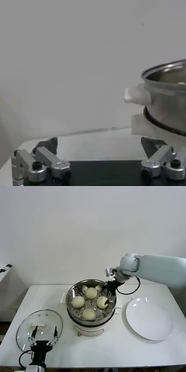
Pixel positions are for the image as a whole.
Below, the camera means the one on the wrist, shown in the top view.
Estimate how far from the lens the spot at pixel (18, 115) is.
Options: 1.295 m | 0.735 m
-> 0.735 m
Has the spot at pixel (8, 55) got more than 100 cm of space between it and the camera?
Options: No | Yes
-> No
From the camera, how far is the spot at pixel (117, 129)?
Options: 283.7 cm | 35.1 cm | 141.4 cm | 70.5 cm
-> 70.5 cm
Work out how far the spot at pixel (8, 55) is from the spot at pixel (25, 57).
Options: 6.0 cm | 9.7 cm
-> 6.0 cm
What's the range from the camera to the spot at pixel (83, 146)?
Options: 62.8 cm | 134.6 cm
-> 62.8 cm
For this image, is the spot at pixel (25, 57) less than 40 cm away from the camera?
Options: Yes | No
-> No
